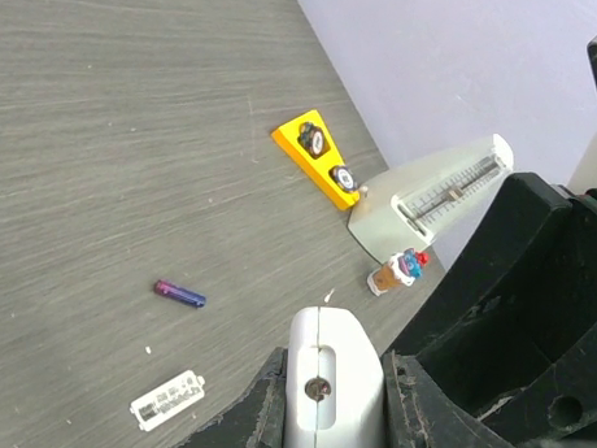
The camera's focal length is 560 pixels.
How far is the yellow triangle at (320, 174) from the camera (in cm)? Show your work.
Real size ≈ 11.6 cm
Opposite edges: (293, 119), (336, 206)
Size in pixels = √((336 − 293)² + (206 − 119)²) = 97 px
Distance from the camera = focal length × real size / size in pixels = 560 × 11.6 / 97 = 67.0 cm
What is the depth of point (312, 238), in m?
0.639
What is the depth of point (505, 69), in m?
0.769
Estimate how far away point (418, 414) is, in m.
0.097
